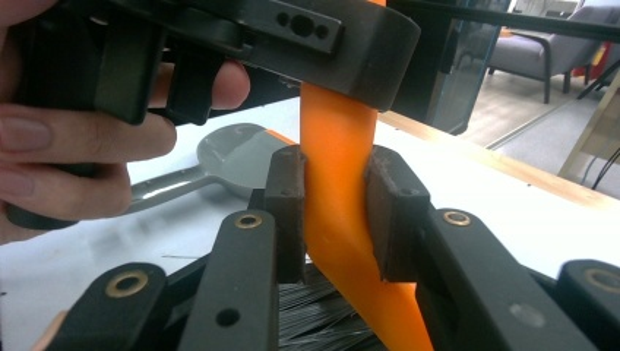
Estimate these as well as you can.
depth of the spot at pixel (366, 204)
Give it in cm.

10.1 cm or so.

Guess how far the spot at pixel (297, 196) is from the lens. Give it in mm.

I'd estimate 76 mm.

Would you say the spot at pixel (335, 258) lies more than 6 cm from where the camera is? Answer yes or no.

yes

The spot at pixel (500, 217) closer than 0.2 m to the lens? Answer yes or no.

no

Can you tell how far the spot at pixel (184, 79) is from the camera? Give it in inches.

Roughly 5.4 in.

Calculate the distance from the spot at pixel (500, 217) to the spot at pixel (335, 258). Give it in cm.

Looks like 31.3 cm.

